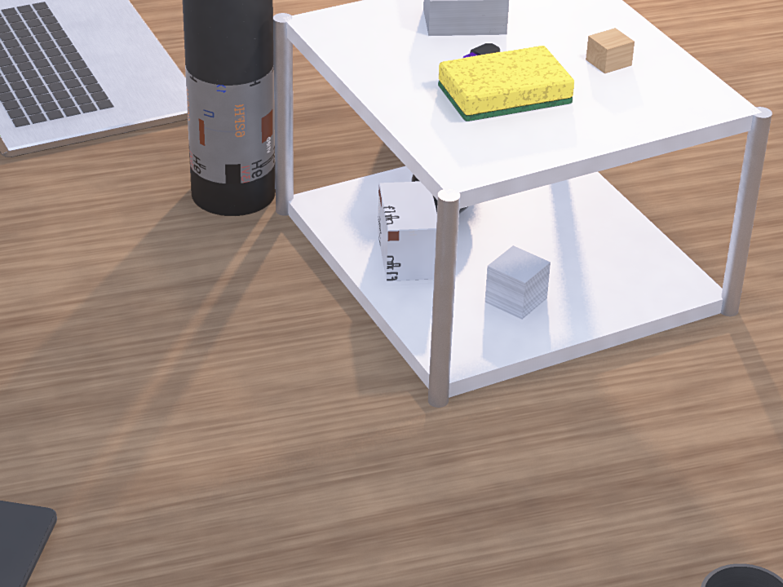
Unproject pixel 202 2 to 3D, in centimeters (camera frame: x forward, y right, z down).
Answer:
(179.6, -18.0, -27.8)

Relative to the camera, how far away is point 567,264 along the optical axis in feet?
6.070

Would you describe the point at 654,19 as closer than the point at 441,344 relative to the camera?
No

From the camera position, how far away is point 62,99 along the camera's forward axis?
208.6 cm

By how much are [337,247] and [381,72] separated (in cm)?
21.1

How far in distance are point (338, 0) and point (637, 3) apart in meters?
0.370

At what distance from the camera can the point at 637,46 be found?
178.1 centimetres

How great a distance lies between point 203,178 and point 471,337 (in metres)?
0.350

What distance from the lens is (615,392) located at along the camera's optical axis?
1.720 meters

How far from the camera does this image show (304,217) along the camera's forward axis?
1.904 metres

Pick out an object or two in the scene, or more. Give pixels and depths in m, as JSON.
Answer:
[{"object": "box", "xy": [407, 231], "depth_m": 1.786}, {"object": "sponge", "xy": [506, 83], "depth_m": 1.670}]

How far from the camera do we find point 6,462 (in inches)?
63.91

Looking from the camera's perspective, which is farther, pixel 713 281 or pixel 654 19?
pixel 654 19

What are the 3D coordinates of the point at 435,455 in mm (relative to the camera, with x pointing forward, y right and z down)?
(1645, 39, 142)

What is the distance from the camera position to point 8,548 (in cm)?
152.9

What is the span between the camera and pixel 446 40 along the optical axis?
5.845ft

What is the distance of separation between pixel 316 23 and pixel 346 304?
27.1 cm

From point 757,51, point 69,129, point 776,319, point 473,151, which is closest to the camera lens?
point 473,151
